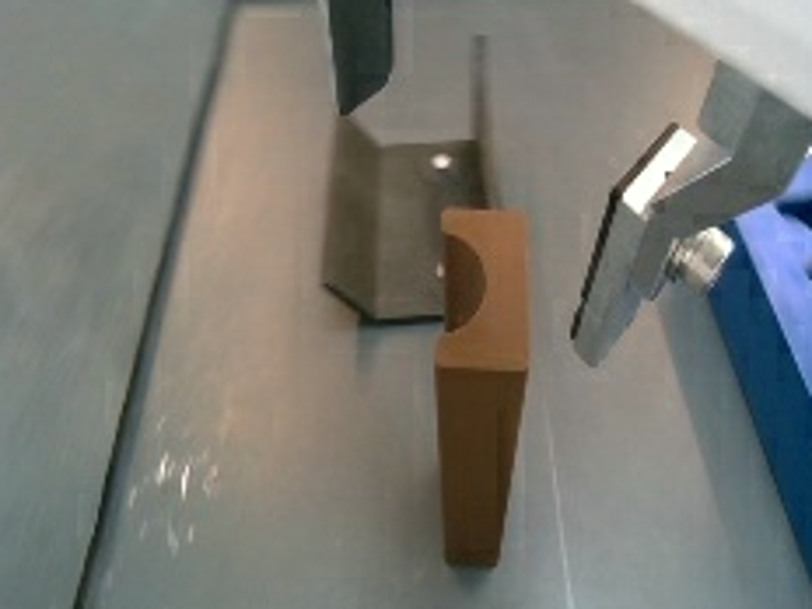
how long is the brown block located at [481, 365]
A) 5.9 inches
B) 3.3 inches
A) 5.9 inches
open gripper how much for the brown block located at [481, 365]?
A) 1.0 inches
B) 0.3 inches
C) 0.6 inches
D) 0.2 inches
A) 1.0 inches
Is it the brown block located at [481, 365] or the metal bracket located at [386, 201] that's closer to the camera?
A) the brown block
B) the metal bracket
A) the brown block
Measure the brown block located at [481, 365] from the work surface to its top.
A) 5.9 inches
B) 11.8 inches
A) 5.9 inches
